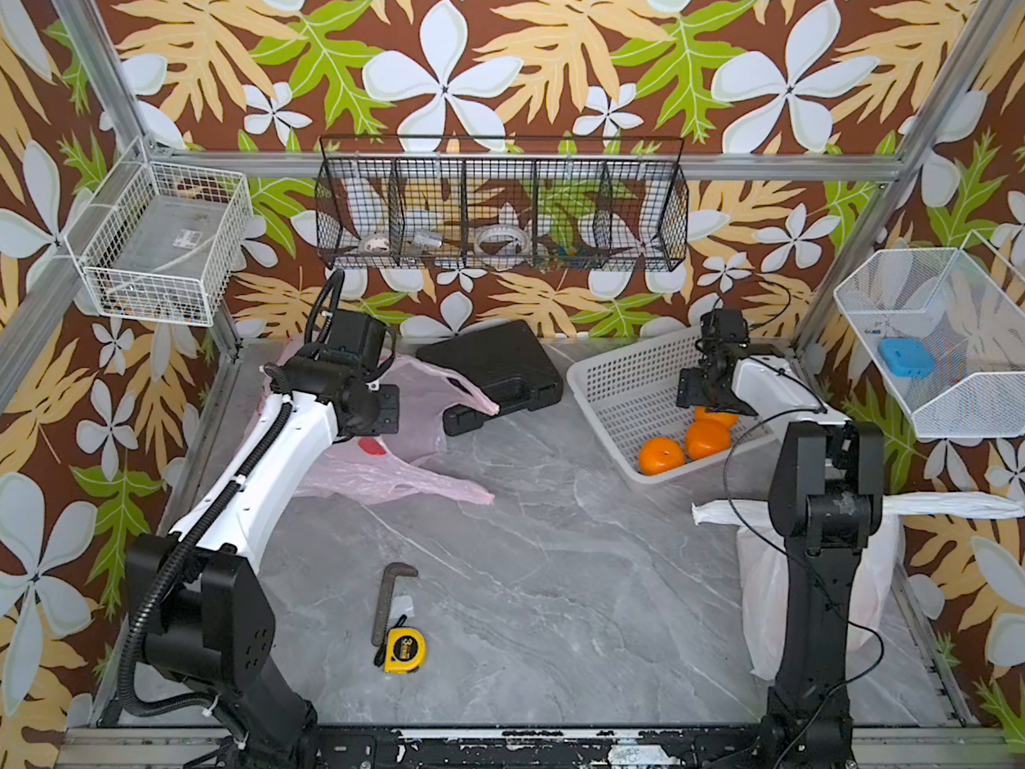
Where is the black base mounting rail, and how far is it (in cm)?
(728, 761), 74.7 cm
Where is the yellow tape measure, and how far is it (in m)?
(406, 652), 0.823 m
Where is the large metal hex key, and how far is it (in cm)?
(391, 571), 91.5 cm
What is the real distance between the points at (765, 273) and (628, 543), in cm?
59.1
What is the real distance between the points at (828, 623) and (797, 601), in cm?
3.5
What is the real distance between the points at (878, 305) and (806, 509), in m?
0.609
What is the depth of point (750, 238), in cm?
107.6
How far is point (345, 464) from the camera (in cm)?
84.7
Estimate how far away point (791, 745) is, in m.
0.653
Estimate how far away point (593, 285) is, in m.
1.160
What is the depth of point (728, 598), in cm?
89.9
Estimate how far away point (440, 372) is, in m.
0.930
